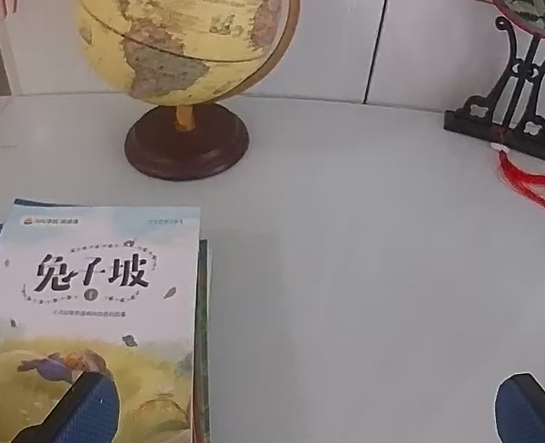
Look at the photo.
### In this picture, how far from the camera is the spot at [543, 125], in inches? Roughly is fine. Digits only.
21

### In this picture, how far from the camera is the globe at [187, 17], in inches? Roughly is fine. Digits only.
13

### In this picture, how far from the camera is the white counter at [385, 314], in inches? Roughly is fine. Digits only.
15

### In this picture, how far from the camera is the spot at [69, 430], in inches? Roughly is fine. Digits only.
3

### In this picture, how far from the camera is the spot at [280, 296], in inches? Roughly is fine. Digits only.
15

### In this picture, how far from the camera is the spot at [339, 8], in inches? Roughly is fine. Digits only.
20

